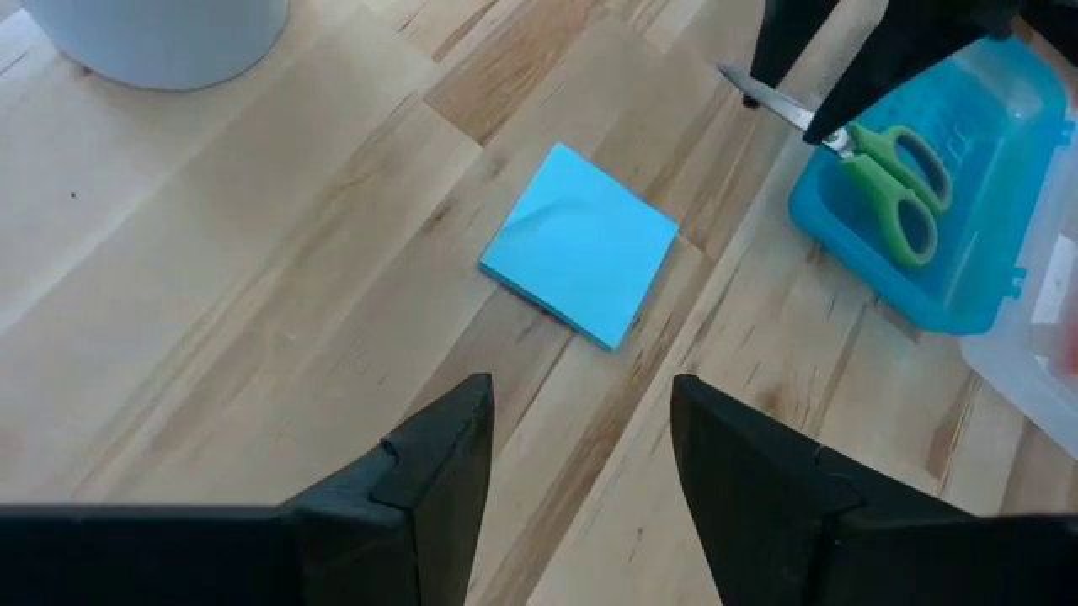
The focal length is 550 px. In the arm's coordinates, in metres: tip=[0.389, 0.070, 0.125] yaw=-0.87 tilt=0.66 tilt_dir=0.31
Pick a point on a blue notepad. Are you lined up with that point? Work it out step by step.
Blue notepad: pixel (575, 253)
Spot straight below the gripper: (477, 429)
Error right in the picture ≈ 0.044 m
Error up in the picture ≈ 0.083 m
Picture right, in the arm's axes = (cos(yaw), sin(yaw)) = (cos(-0.87), sin(-0.87)) = (0.645, -0.764)
Picture up, in the arm's axes = (-sin(yaw), cos(yaw)) = (0.764, 0.645)
Move = error right × picture right + error up × picture up = 0.044 × (0.645, -0.764) + 0.083 × (0.764, 0.645) = (0.092, 0.020) m
Goal = tip + move = (0.389, 0.070) + (0.092, 0.020) = (0.481, 0.090) m
Distance to move = √(0.092² + 0.020²) = 0.094 m
Lined up (within 0.02 m)? 0.094 ≥ 0.02, so no
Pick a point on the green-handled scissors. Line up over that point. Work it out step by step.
Green-handled scissors: pixel (907, 194)
Spot straight below the gripper: (477, 429)
Error right in the picture ≈ 0.239 m
Error up in the picture ≈ 0.131 m
Picture right, in the arm's axes = (cos(yaw), sin(yaw)) = (cos(-0.87), sin(-0.87)) = (0.645, -0.764)
Picture up, in the arm's axes = (-sin(yaw), cos(yaw)) = (0.764, 0.645)
Move = error right × picture right + error up × picture up = 0.239 × (0.645, -0.764) + 0.131 × (0.764, 0.645) = (0.254, -0.098) m
Goal = tip + move = (0.389, 0.070) + (0.254, -0.098) = (0.643, -0.028) m
Distance to move = √(0.254² + (-0.098)²) = 0.272 m
Lined up to begin with (within 0.02 m)? 0.272 ≥ 0.02, so no
